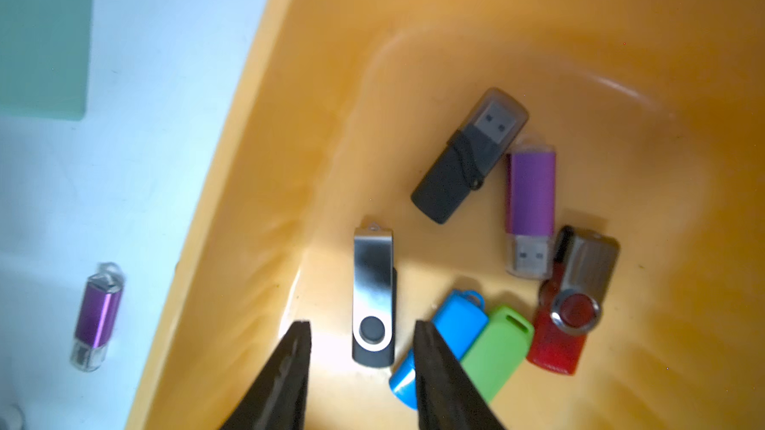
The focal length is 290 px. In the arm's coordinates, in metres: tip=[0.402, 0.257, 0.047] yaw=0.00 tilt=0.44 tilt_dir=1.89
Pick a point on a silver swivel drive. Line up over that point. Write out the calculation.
Silver swivel drive: at (373, 274)
Going straight down, the gripper lands at: (365, 295)
Gap right in the image ≈ 0.003 m
Gap up in the image ≈ 0.009 m
Image right, in the arm's axes = (cos(yaw), sin(yaw)) = (cos(0.00), sin(0.00)) = (1.000, 0.000)
Image up, in the arm's axes = (-sin(yaw), cos(yaw)) = (0.000, 1.000)
Move = gap right × image right + gap up × image up = 0.003 × (1.000, 0.000) + 0.009 × (0.000, 1.000) = (0.003, 0.009) m
New position = tip + move = (0.402, 0.257) + (0.003, 0.009) = (0.405, 0.266) m
Length of the move = √(0.003² + 0.009²) = 0.009 m
Already lined up (within 0.02 m)? 0.009 < 0.02, so yes
